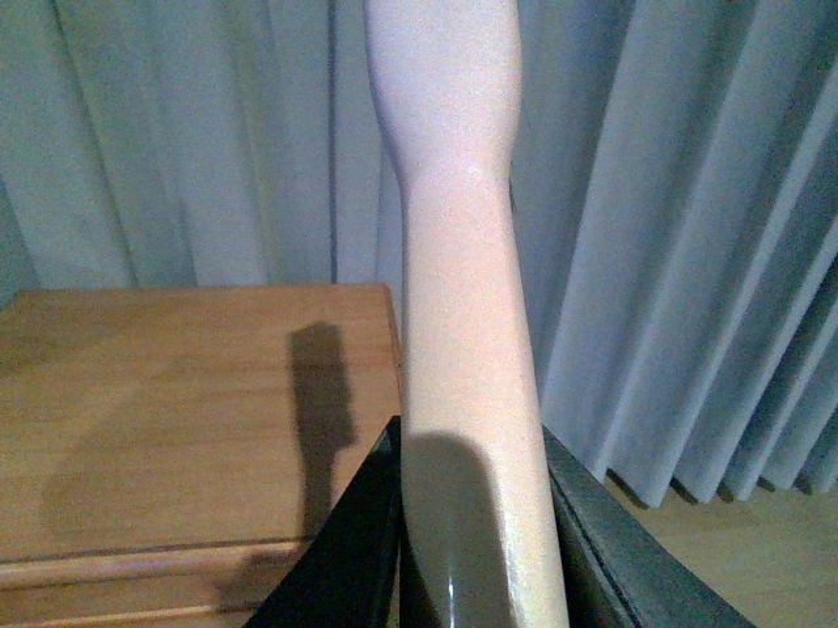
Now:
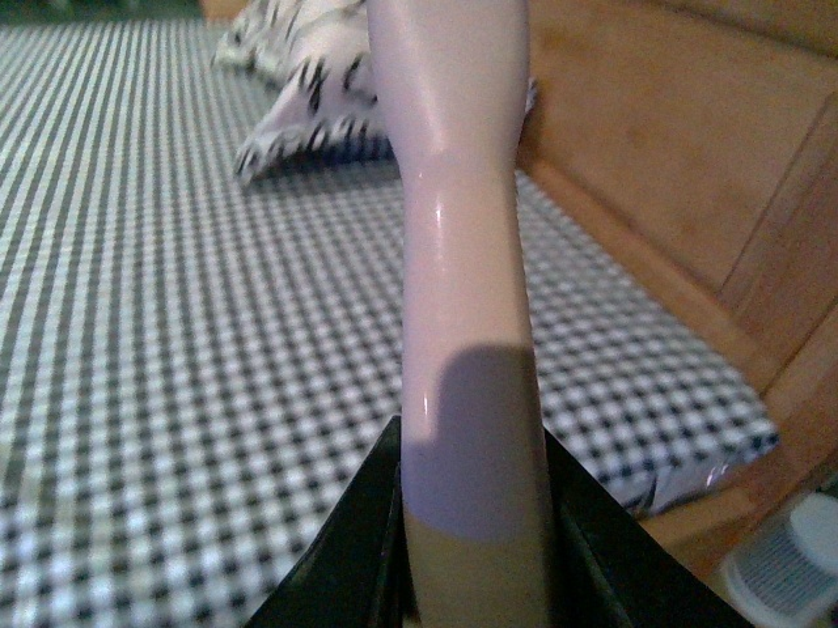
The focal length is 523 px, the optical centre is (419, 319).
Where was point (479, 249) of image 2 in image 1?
moved
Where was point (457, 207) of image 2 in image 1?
moved
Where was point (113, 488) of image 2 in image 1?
out of view
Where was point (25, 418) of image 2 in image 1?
out of view
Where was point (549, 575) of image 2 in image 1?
on the gripper
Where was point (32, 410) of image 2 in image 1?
out of view
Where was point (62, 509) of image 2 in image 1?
out of view
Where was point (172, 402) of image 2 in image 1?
out of view
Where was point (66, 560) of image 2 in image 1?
out of view
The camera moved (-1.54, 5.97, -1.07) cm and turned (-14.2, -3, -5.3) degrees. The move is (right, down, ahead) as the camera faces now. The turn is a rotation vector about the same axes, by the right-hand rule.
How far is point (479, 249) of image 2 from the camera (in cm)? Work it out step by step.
In image 1: it moved, so can't triangulate
Estimated depth ≈ 9.2 cm
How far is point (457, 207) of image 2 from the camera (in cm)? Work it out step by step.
In image 1: it moved, so can't triangulate
Estimated depth ≈ 9.6 cm
